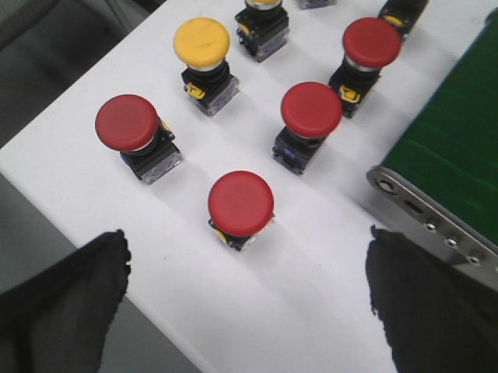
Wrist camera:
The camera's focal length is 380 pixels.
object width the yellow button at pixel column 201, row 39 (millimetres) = 37
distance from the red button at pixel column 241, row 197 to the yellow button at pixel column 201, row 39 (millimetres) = 112
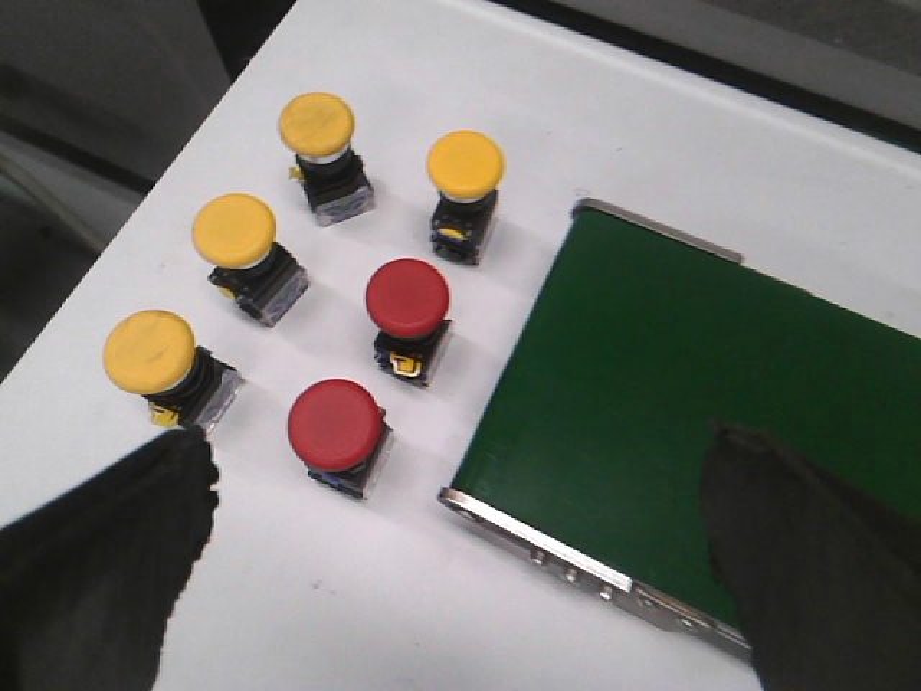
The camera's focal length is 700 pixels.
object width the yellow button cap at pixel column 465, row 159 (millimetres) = 36
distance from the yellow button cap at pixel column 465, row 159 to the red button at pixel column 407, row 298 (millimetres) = 78
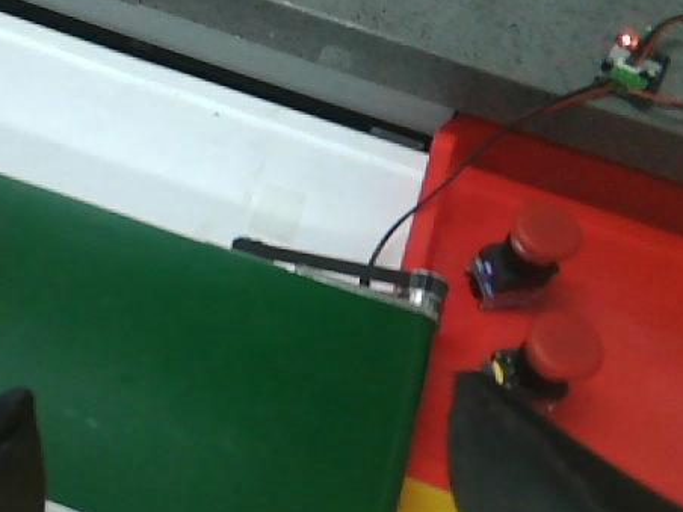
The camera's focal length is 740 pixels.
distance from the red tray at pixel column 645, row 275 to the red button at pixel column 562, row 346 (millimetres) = 158
